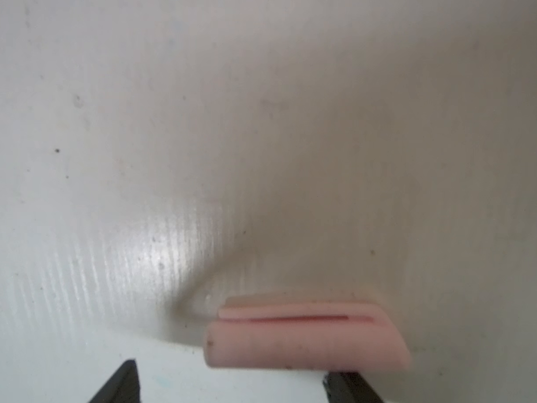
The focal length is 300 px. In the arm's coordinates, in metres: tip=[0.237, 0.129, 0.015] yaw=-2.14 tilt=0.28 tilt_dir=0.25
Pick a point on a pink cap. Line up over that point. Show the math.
Pink cap: pixel (305, 339)
Where the gripper would land: (237, 354)
Error right in the image ≈ 0.022 m
Error up in the image ≈ 0.018 m
Image right, in the arm's axes = (cos(yaw), sin(yaw)) = (cos(-2.14), sin(-2.14)) = (-0.539, -0.842)
Image up, in the arm's axes = (-sin(yaw), cos(yaw)) = (0.842, -0.539)
Move = error right · image right + error up · image up = 0.022 · (-0.539, -0.842) + 0.018 · (0.842, -0.539) = (0.003, -0.028) m
Goal = tip + move = (0.237, 0.129) + (0.003, -0.028) = (0.240, 0.101) m
Distance to move = √(0.003² + (-0.028)²) = 0.028 m
Lined up to begin with (within 0.02 m)? 0.028 ≥ 0.02, so no
